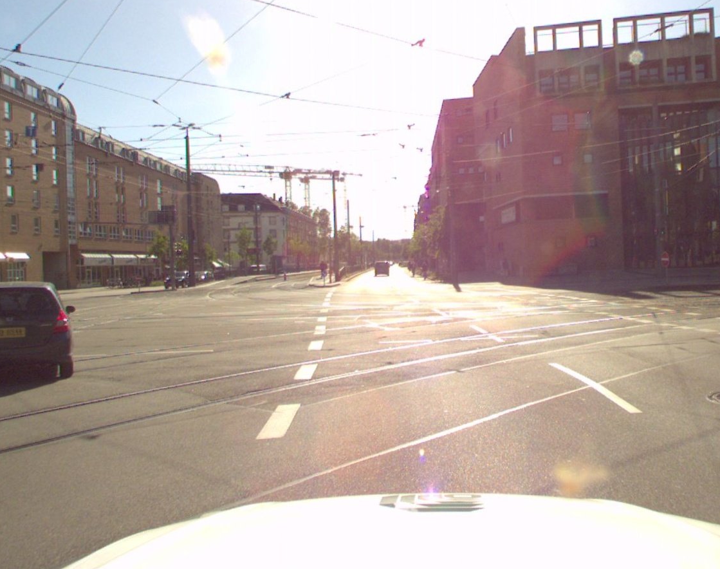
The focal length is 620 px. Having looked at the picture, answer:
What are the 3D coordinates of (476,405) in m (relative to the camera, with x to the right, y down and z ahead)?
(1.26, 1.25, 6.52)

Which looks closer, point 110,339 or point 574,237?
point 110,339

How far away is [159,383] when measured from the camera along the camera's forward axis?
363 inches

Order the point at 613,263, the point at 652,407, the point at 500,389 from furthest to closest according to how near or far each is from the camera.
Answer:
the point at 613,263 → the point at 500,389 → the point at 652,407

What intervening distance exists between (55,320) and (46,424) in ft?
8.63

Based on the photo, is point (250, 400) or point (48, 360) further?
point (48, 360)

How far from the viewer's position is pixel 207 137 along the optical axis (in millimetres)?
19064

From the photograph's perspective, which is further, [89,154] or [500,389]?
[89,154]

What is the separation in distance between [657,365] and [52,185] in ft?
249

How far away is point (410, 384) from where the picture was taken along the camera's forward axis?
7883mm

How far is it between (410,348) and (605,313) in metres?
6.82

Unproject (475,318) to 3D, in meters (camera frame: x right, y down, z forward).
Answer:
(3.16, 0.88, 16.48)

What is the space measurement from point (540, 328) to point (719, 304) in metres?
6.50

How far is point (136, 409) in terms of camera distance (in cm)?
775

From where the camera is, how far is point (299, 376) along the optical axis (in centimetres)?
921

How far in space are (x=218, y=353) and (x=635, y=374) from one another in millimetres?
7829

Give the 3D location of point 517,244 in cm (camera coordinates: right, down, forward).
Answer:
(1379, -335, 5242)

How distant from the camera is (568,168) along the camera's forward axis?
48.3 metres

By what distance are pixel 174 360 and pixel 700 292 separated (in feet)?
59.9

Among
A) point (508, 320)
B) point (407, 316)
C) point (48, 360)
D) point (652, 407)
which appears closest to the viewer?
point (652, 407)

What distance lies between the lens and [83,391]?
29.8 ft

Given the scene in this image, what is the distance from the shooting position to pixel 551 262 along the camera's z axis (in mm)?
49119

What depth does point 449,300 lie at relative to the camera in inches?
922
